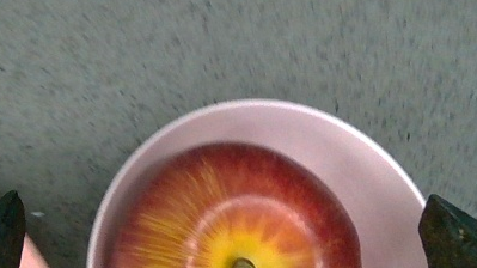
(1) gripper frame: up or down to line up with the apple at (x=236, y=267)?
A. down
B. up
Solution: A
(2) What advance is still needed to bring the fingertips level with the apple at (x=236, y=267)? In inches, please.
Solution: 0.5 in
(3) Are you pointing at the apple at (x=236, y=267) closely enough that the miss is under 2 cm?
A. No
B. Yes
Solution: A
